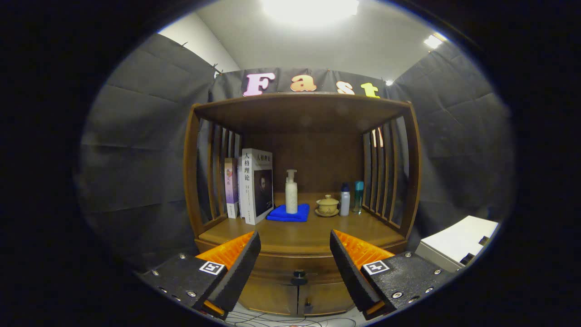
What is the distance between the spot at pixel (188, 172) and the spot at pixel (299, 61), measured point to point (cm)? ~276.5 centimetres
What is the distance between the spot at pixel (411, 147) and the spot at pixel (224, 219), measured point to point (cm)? ~59.5 centimetres
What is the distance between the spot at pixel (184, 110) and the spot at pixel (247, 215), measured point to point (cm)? ~96.3 centimetres
